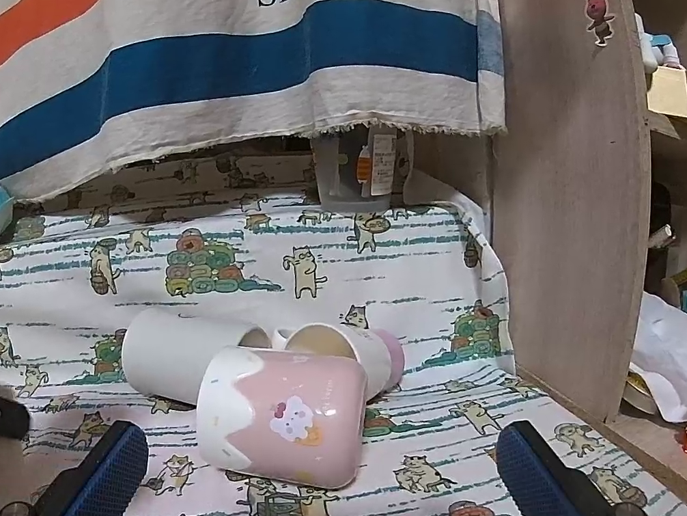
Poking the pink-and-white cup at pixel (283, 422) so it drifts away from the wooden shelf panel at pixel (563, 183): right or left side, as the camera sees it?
right

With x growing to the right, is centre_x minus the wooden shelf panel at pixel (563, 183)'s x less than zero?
yes

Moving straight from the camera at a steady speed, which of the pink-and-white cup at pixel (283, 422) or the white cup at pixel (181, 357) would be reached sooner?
the pink-and-white cup

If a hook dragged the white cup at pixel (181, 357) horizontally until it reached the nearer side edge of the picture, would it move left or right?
left

